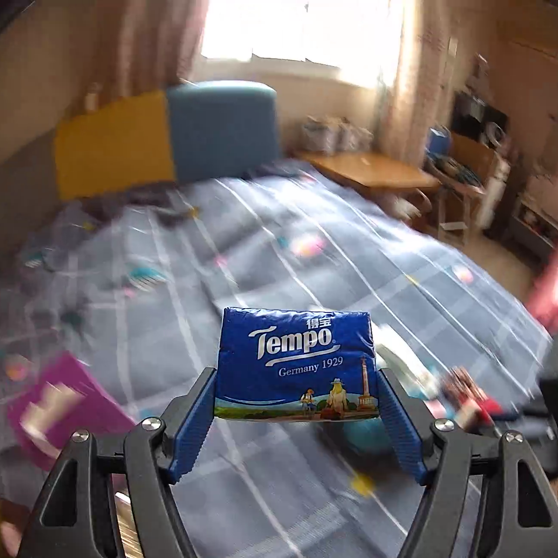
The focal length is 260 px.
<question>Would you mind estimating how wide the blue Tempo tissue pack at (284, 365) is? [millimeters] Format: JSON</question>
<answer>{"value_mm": 46}</answer>
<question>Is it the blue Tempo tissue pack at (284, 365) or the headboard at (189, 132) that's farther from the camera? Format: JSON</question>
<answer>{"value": "headboard"}</answer>
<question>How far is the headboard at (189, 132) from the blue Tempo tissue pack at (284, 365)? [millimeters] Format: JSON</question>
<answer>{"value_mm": 827}</answer>
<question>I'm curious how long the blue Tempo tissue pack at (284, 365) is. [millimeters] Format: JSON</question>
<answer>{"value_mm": 66}</answer>
